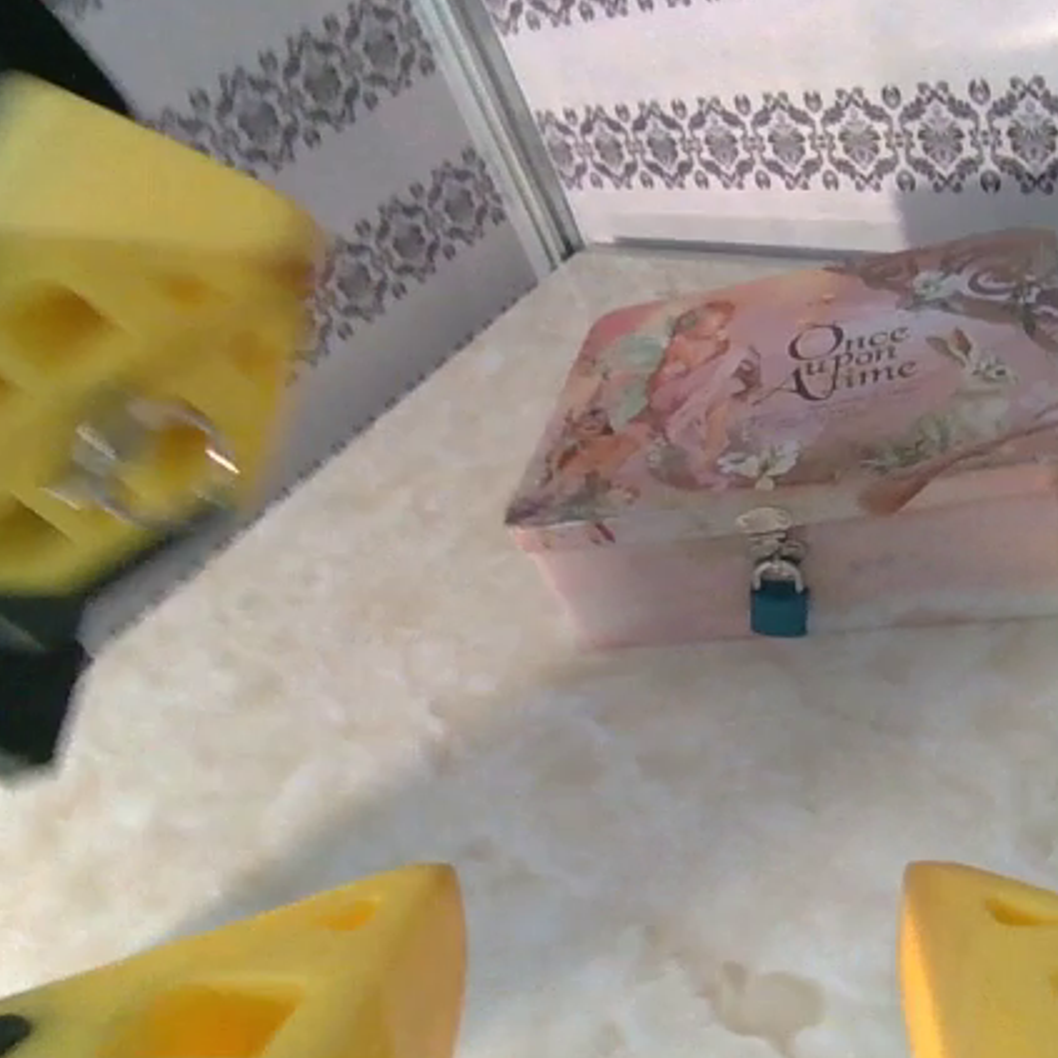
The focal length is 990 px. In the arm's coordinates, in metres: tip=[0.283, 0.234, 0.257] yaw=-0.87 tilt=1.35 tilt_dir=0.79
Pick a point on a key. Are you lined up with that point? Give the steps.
Key: pixel (138, 456)
Where the gripper would land, going straight down: below the image
Gap right in the image ~ -0.061 m
Gap up in the image ~ 0.055 m
Image right, in the arm's axes = (cos(yaw), sin(yaw)) = (cos(-0.87), sin(-0.87)) = (0.645, -0.764)
Image up, in the arm's axes = (-sin(yaw), cos(yaw)) = (0.764, 0.645)
Move = gap right * image right + gap up * image up = -0.061 * (0.645, -0.764) + 0.055 * (0.764, 0.645) = (0.003, 0.082) m
New position = tip + move = (0.283, 0.234) + (0.003, 0.082) = (0.286, 0.316) m
Distance to move = sqrt(0.003**2 + 0.082**2) = 0.082 m
Lined up (within 0.02 m)? 0.082 >= 0.02, so no
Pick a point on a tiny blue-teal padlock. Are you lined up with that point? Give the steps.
Tiny blue-teal padlock: pixel (779, 599)
Where the gripper would land, going straight down: below the image
Gap right in the image ~ -0.025 m
Gap up in the image ~ 0.257 m
Image right, in the arm's axes = (cos(yaw), sin(yaw)) = (cos(-0.87), sin(-0.87)) = (0.645, -0.764)
Image up, in the arm's axes = (-sin(yaw), cos(yaw)) = (0.764, 0.645)
Move = gap right * image right + gap up * image up = -0.025 * (0.645, -0.764) + 0.257 * (0.764, 0.645) = (0.180, 0.185) m
New position = tip + move = (0.283, 0.234) + (0.180, 0.185) = (0.463, 0.419) m
Distance to move = sqrt(0.180**2 + 0.185**2) = 0.258 m
Lined up (within 0.02 m)? 0.258 >= 0.02, so no
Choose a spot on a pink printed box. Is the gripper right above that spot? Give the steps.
Pink printed box: pixel (876, 406)
Where the gripper would land, going straight down: below the image
Gap right in the image ~ 0.035 m
Gap up in the image ~ 0.303 m
Image right, in the arm's axes = (cos(yaw), sin(yaw)) = (cos(-0.87), sin(-0.87)) = (0.645, -0.764)
Image up, in the arm's axes = (-sin(yaw), cos(yaw)) = (0.764, 0.645)
Move = gap right * image right + gap up * image up = 0.035 * (0.645, -0.764) + 0.303 * (0.764, 0.645) = (0.254, 0.169) m
New position = tip + move = (0.283, 0.234) + (0.254, 0.169) = (0.537, 0.403) m
Distance to move = sqrt(0.254**2 + 0.169**2) = 0.305 m
Lined up (within 0.02 m)? 0.305 >= 0.02, so no
